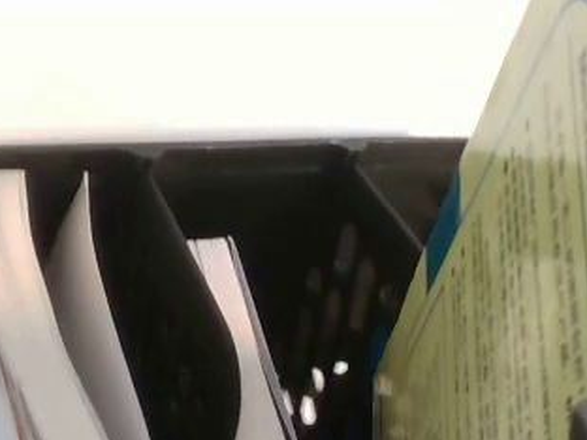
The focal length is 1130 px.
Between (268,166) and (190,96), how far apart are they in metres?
0.042

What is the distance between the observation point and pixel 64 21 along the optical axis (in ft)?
1.110

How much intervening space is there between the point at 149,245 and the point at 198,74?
0.064 meters

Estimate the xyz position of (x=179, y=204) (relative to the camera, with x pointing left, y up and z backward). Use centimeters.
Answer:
(3.9, 0.6, -39.1)

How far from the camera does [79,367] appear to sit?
301 millimetres

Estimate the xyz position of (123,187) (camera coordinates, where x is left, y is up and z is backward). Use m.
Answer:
(0.055, 0.011, -0.366)

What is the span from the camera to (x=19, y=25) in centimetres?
33.0

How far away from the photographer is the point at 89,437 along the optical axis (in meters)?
0.275

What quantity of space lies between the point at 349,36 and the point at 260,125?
45mm

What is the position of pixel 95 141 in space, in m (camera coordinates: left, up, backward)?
(0.065, 0.026, -0.372)

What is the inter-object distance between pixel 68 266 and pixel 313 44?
127 millimetres

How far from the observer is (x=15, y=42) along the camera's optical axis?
33.3cm

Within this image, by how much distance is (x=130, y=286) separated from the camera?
363mm

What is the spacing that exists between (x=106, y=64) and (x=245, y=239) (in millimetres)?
92

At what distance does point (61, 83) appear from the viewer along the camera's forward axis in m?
0.350

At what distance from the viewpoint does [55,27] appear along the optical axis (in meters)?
0.338

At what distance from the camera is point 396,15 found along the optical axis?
417 mm
